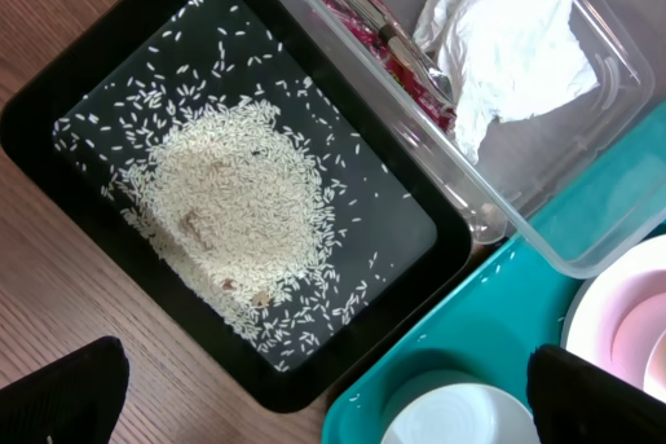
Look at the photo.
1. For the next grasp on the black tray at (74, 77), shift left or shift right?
left
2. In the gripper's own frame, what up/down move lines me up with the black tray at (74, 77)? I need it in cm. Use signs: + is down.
-3.2
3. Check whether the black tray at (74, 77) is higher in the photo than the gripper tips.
yes
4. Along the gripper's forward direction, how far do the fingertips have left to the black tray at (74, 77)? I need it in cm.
21.5
